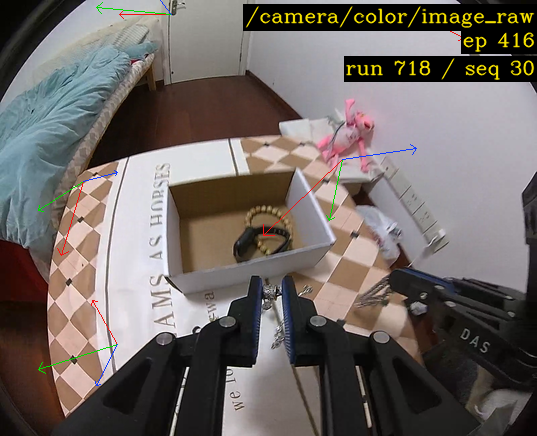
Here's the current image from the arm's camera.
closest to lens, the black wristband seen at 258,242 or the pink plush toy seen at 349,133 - the black wristband
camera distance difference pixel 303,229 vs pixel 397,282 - 15 cm
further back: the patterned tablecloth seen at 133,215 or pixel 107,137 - pixel 107,137
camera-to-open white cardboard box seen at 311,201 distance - 25 cm
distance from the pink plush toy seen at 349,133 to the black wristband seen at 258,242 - 75 cm
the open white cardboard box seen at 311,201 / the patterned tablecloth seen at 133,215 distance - 27 cm
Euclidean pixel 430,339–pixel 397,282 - 89 cm
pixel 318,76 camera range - 94 cm
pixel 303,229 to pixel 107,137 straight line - 159 cm
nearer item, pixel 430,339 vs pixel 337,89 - pixel 430,339
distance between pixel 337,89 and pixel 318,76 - 21 cm
